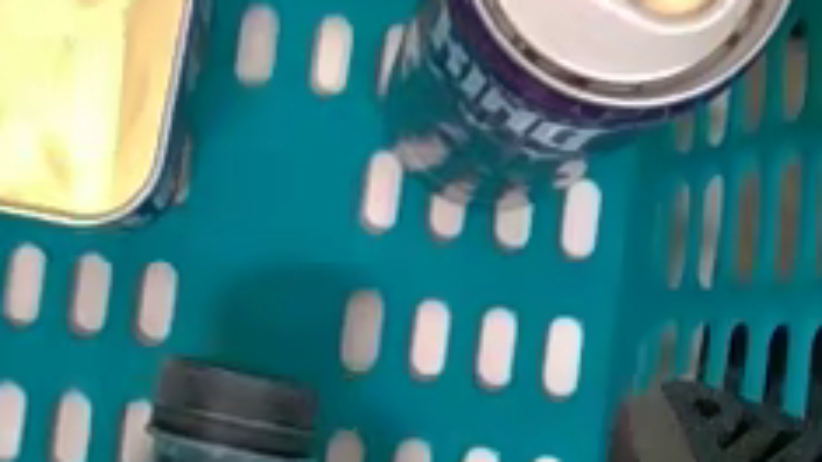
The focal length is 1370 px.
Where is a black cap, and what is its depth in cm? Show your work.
Pixel: (208, 404)
Edge pixels: (159, 392), (312, 426)
Span in the image = √((312 - 159)² + (426 - 392)²) = 157 px
True span ≈ 3.6 cm
Depth = focal length × true span / span in the image = 1370 × 3.6 / 157 = 31.4 cm
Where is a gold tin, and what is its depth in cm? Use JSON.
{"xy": [75, 1], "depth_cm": 32.1}
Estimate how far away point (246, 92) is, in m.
0.371
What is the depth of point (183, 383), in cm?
31.6
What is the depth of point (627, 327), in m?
0.357
